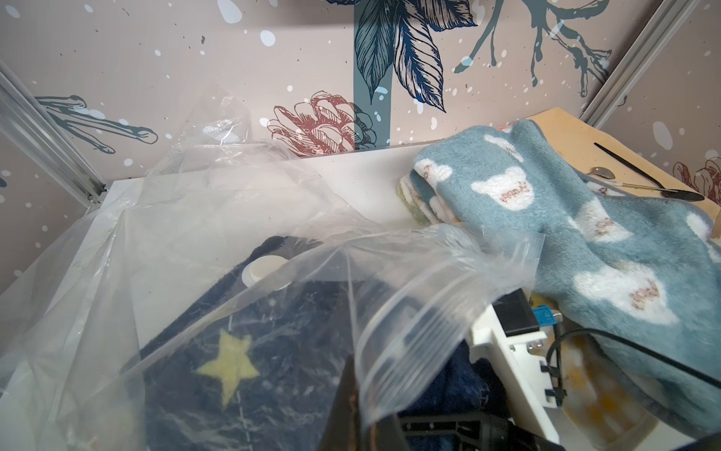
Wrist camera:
- How far from the surface at (543, 274) is the surface at (456, 155) in inches? Reply in plain English.
- The distance is about 6.6 inches.
- What's the z-distance of the surface at (554, 138) from the camera in inches? Reply in plain English.
- Its depth is about 23.9 inches.
- Compute the norm of the vector from the surface at (554, 138) to the surface at (252, 92). Give it in inches. Reply in plain English.
- Roughly 27.0 inches.
- Give me the range from the camera to the surface at (543, 274). Give it in inches. Reply in plain English.
- The camera is 10.7 inches from the surface at (543, 274).
- Compute the depth of the surface at (352, 151) in camera coordinates. Give it in inches. Reply in plain English.
- It's roughly 24.2 inches from the lens.
- What's the distance to the surface at (563, 211) from the camera position in inches? Reply in plain English.
- The depth is 11.6 inches.
- How much distance separates the camera from the surface at (354, 357) in inches? Reply in plain English.
- Depth: 3.6 inches.
- distance the surface at (354, 357) and the surface at (563, 211)
Give it in inches. Reply in plain English.
- Around 12.6 inches.
